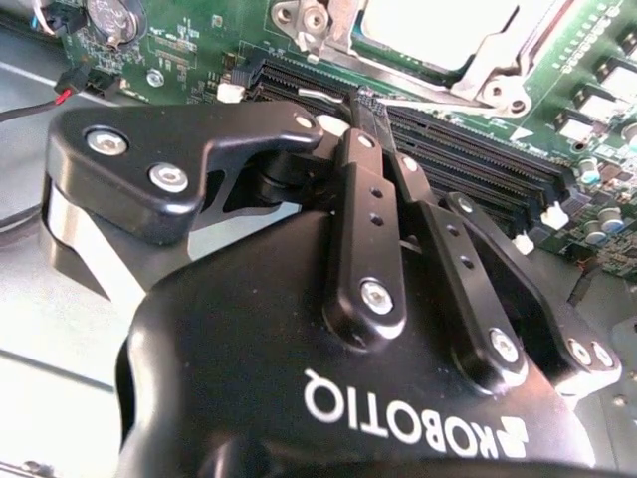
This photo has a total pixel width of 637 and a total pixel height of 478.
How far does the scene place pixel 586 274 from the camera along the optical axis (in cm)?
17.8

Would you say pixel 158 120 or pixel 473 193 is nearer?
pixel 158 120

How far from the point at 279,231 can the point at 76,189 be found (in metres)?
0.036

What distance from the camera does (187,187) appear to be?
0.071 meters

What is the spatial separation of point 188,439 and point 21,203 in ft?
0.467

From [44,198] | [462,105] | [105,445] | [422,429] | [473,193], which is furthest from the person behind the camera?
[473,193]

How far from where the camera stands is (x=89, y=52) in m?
0.176

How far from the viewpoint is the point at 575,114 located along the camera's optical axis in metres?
0.144

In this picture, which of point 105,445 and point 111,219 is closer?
point 111,219

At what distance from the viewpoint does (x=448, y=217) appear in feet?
0.310

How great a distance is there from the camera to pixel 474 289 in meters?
0.075

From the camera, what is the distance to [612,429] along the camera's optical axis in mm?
153

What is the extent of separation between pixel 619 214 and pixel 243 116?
170 millimetres

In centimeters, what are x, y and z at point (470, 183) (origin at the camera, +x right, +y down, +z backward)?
(6.8, -2.4, -17.7)

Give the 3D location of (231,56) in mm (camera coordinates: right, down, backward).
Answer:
(-35, -74, -162)

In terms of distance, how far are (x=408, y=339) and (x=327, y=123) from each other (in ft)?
0.238

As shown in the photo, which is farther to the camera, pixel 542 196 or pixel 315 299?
pixel 542 196

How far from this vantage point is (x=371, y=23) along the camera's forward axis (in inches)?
5.19

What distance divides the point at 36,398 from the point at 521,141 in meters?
0.189

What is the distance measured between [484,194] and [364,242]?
0.127m

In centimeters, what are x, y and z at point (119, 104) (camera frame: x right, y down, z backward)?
(-9.4, -6.4, -18.7)

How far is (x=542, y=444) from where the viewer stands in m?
0.061

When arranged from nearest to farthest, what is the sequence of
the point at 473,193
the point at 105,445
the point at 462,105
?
the point at 105,445 < the point at 462,105 < the point at 473,193
